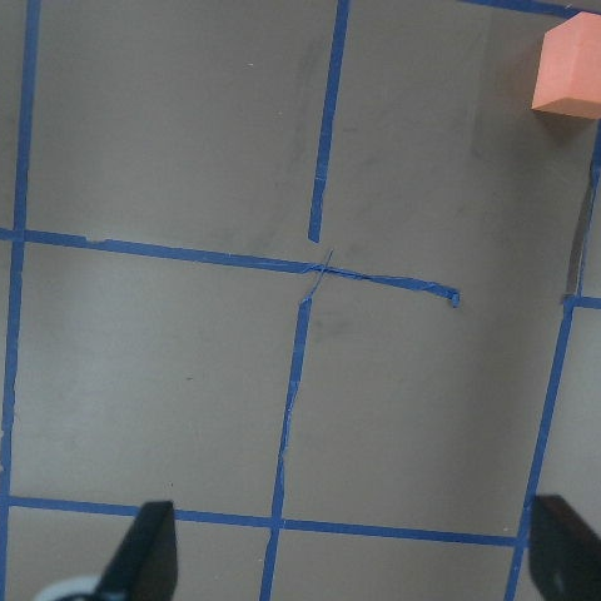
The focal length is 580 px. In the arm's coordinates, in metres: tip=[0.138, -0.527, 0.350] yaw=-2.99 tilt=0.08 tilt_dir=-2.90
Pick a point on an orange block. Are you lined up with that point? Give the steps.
Orange block: pixel (594, 61)
Going straight down, the gripper lands at: (292, 330)
Gap right in the picture ≈ 0.226 m
Gap up in the picture ≈ 0.204 m
Picture right, in the arm's axes = (cos(yaw), sin(yaw)) = (cos(-2.99), sin(-2.99)) = (-0.989, -0.151)
Picture up, in the arm's axes = (-sin(yaw), cos(yaw)) = (0.151, -0.989)
Move = gap right × picture right + gap up × picture up = 0.226 × (-0.989, -0.151) + 0.204 × (0.151, -0.989) = (-0.193, -0.236) m
New position = tip + move = (0.138, -0.527) + (-0.193, -0.236) = (-0.055, -0.763) m
Length of the move = √((-0.193)² + (-0.236)²) = 0.305 m
Lined up (within 0.02 m)? 0.305 ≥ 0.02, so no
